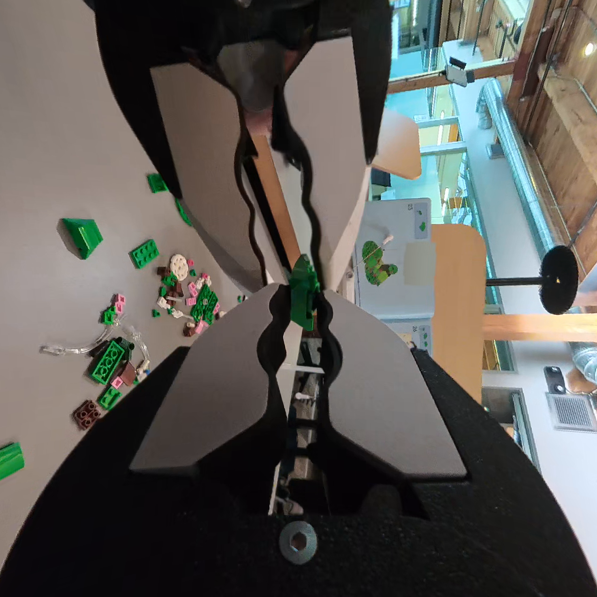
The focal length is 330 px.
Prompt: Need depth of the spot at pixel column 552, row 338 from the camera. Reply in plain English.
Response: About 272.0 cm.

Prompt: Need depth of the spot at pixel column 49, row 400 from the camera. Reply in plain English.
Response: About 22.0 cm.

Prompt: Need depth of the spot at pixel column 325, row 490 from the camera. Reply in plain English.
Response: About 185.4 cm.

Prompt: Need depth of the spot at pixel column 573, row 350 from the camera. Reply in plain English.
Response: About 301.0 cm.

